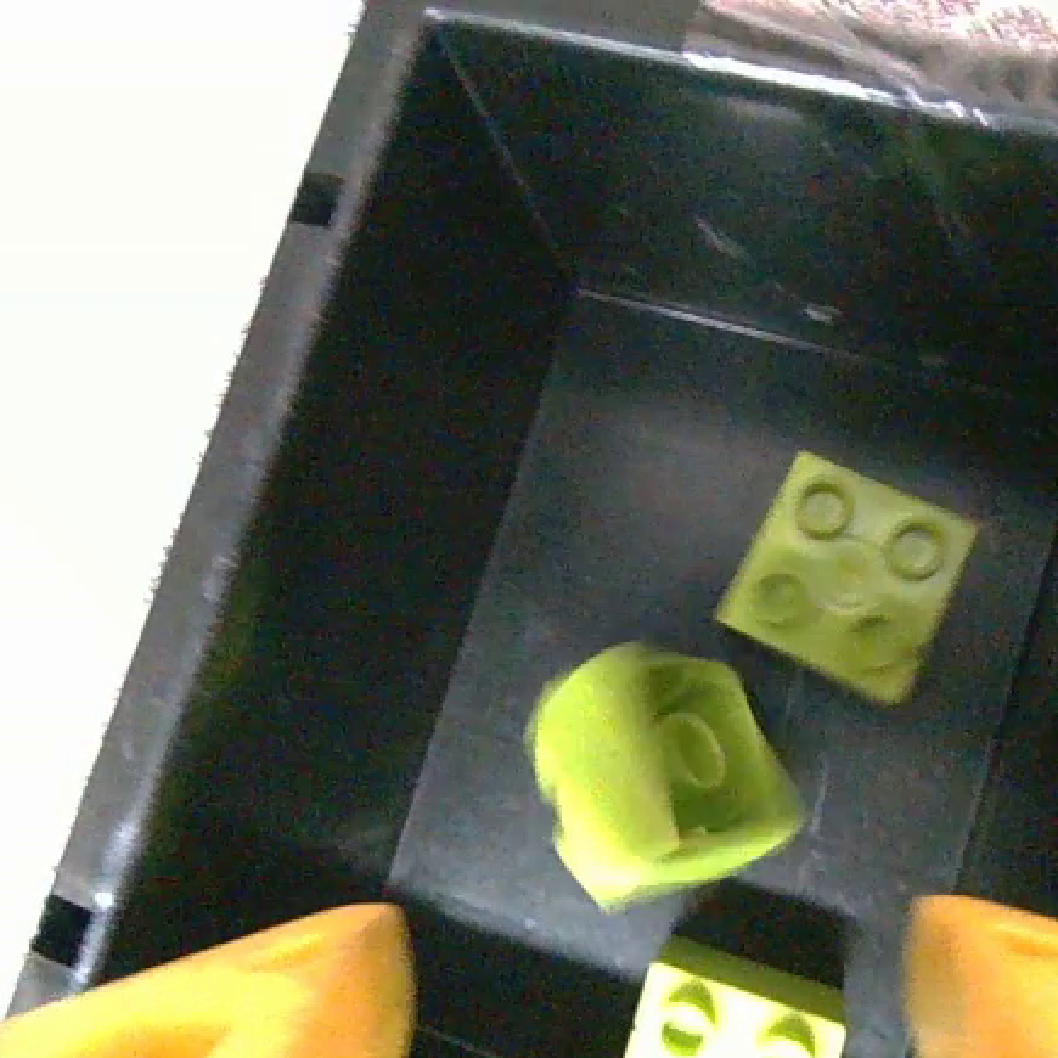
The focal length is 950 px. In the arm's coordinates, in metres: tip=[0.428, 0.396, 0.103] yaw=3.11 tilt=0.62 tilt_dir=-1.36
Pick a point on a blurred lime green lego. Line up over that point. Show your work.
Blurred lime green lego: pixel (662, 779)
Where the gripper would land: (710, 876)
Gap right in the picture ~ -0.006 m
Gap up in the picture ~ 0.015 m
Picture right, in the arm's axes = (cos(yaw), sin(yaw)) = (cos(3.11), sin(3.11)) = (-1.000, 0.032)
Picture up, in the arm's axes = (-sin(yaw), cos(yaw)) = (-0.032, -1.000)
Move = gap right * picture right + gap up * picture up = -0.006 * (-1.000, 0.032) + 0.015 * (-0.032, -1.000) = (0.006, -0.015) m
Target = tip + move = (0.428, 0.396) + (0.006, -0.015) = (0.434, 0.381) m
Length of the move = sqrt(0.006**2 + (-0.015)**2) = 0.016 m
Lined up before the move (within 0.02 m)? 0.016 < 0.02, so yes
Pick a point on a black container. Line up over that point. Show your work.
Black container: pixel (254, 536)
Where the gripper would land: (710, 876)
Gap right in the picture ~ -0.047 m
Gap up in the picture ~ 0.045 m
Picture right, in the arm's axes = (cos(yaw), sin(yaw)) = (cos(3.11), sin(3.11)) = (-1.000, 0.032)
Picture up, in the arm's axes = (-sin(yaw), cos(yaw)) = (-0.032, -1.000)
Move = gap right * picture right + gap up * picture up = -0.047 * (-1.000, 0.032) + 0.045 * (-0.032, -1.000) = (0.046, -0.047) m
Target = tip + move = (0.428, 0.396) + (0.046, -0.047) = (0.474, 0.349) m
Length of the move = sqrt(0.046**2 + (-0.047)**2) = 0.066 m
Lined up before the move (within 0.02 m)? 0.066 >= 0.02, so no
